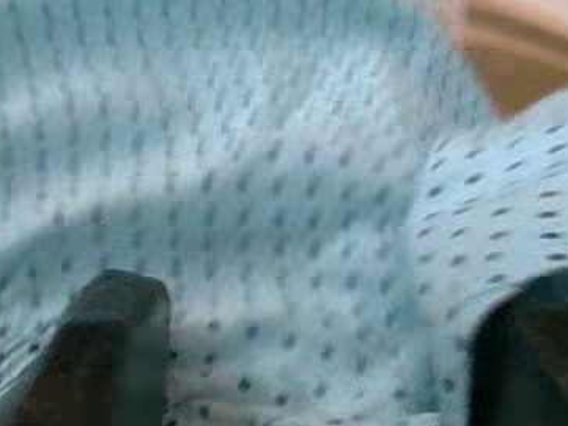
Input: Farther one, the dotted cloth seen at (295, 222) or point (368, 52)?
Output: Point (368, 52)
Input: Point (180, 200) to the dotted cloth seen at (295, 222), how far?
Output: 2.1 cm
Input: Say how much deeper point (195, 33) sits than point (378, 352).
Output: 3.2 cm
